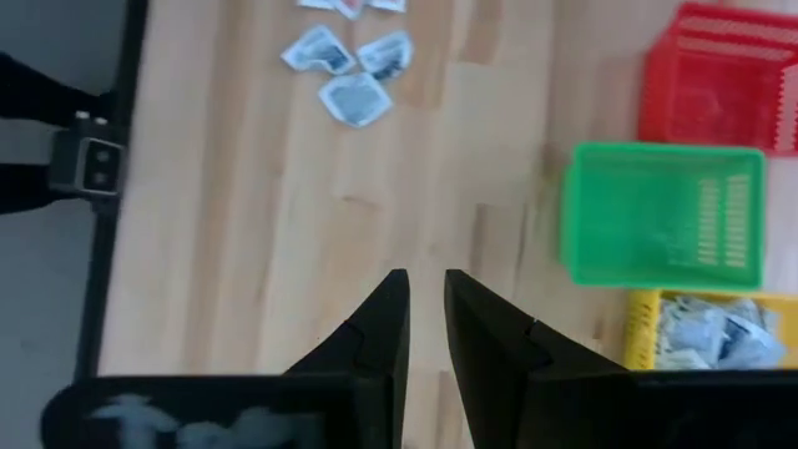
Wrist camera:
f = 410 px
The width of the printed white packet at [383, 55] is 4.9 cm.
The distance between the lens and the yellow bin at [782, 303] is 34.9 cm.
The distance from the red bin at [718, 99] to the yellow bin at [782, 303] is 19.1 cm.
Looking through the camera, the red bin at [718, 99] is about 37.5 cm away.
